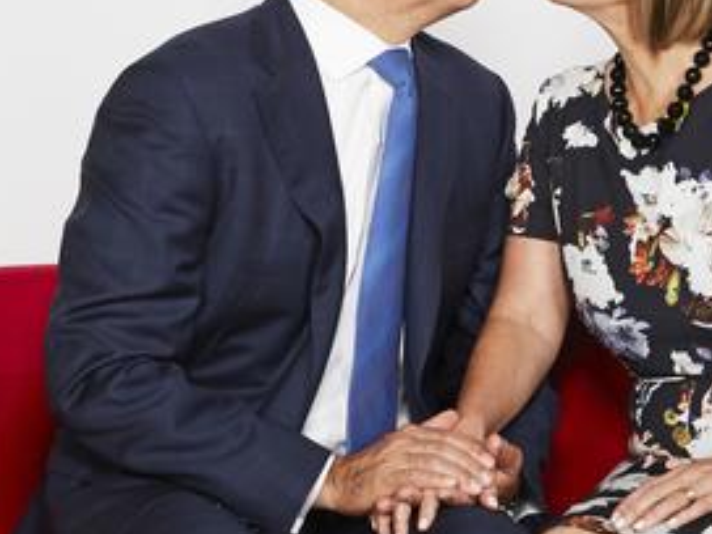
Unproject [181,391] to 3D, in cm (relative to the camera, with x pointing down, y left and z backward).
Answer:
(15, 21, -321)

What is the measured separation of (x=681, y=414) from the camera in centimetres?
341

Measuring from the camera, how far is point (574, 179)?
3.50m

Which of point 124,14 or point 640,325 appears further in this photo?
point 124,14

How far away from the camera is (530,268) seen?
11.7 feet

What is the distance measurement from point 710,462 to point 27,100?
64.7 inches

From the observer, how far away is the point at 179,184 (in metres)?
3.25

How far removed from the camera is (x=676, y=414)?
342cm

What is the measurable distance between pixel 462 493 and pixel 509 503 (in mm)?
286

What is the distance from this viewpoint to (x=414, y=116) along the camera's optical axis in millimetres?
3486

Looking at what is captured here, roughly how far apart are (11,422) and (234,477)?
66 centimetres

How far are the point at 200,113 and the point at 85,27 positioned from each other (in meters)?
1.17

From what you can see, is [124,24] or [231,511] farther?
[124,24]

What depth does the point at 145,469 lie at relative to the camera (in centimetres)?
322

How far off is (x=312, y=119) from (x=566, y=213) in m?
0.39

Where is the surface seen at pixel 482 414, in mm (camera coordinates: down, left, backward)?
(195, -167, -3424)

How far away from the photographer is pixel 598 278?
3.46m

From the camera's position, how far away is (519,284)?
3572 mm

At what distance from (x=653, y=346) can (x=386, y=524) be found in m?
0.51

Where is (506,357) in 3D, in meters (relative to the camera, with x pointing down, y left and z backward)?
(0.12, -0.20, -3.50)

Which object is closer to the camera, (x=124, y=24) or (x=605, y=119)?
(x=605, y=119)
